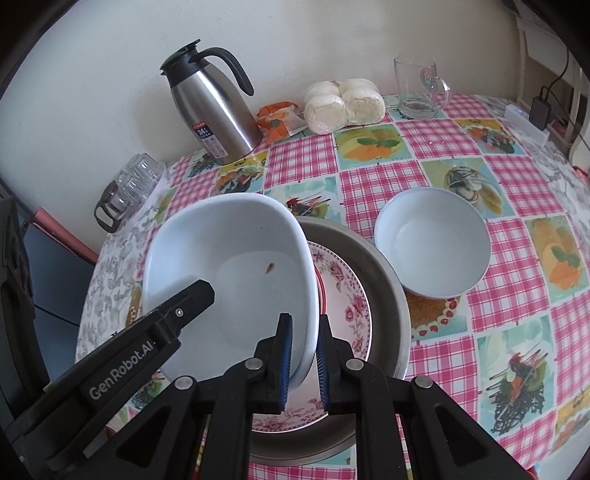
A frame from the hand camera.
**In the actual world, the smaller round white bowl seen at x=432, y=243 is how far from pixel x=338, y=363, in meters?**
0.180 m

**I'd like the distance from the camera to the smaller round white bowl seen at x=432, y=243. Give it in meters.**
0.200 m

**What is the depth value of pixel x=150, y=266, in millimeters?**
124 mm

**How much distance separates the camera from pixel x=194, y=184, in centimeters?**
47.1 cm

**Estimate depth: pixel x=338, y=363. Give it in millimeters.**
76 mm

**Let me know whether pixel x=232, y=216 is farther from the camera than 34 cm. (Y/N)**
N

